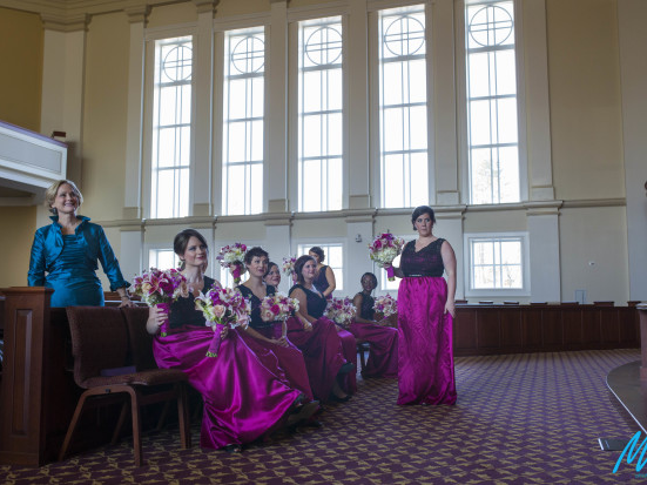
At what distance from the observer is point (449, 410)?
523 cm

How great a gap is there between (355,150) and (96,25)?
26.3 feet

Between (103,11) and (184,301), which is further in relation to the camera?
(103,11)

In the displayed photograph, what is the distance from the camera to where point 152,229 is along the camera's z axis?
15.5 metres

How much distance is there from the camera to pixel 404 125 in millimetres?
14315

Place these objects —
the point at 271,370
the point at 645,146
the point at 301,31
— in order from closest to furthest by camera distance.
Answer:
1. the point at 271,370
2. the point at 645,146
3. the point at 301,31

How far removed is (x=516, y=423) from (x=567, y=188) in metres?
9.48

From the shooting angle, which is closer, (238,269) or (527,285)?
(238,269)

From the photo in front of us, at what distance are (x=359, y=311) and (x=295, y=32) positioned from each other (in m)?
9.28

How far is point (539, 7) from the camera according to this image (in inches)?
523

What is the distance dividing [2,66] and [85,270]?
13.9m

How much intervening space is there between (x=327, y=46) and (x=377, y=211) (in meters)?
4.37

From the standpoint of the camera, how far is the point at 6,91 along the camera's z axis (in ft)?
51.7

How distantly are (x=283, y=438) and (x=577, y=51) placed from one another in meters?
11.9

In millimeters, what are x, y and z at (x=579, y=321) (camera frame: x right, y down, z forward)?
(4774, 1467, 11345)

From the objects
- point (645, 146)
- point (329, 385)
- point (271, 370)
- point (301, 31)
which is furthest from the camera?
point (301, 31)

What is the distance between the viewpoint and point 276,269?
6130mm

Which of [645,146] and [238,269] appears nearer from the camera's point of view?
[238,269]

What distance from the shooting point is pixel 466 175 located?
13647mm

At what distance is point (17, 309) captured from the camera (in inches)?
150

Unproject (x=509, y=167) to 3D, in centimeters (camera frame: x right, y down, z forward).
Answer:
(417, -169, 1368)

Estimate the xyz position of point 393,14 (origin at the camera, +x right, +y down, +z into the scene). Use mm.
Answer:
(1678, -5422, 14495)

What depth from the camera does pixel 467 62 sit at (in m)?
13.9
